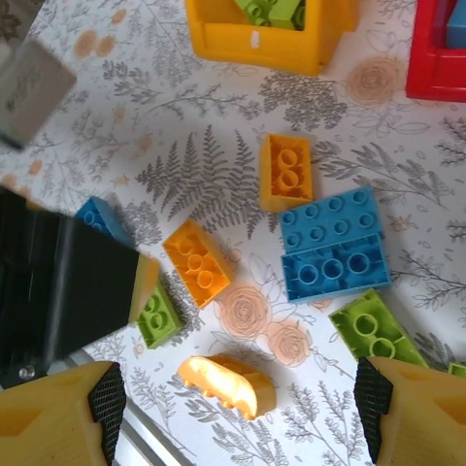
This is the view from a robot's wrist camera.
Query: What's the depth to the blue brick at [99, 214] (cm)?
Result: Around 35.0 cm.
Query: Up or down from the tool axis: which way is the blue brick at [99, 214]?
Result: Down.
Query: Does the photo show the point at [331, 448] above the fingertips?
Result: No.
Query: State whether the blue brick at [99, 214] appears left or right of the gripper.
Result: Left.
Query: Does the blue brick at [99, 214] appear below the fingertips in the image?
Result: No.
